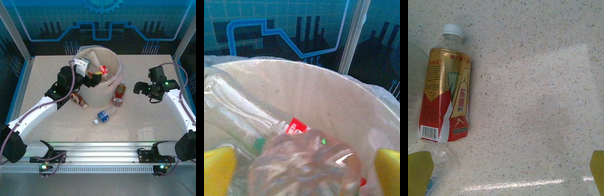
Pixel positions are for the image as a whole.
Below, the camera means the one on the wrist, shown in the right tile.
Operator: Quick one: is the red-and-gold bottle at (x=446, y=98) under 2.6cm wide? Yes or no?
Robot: No.
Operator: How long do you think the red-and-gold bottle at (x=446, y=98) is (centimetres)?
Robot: Around 17.7cm.
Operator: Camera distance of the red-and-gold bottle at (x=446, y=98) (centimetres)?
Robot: Around 22.7cm.
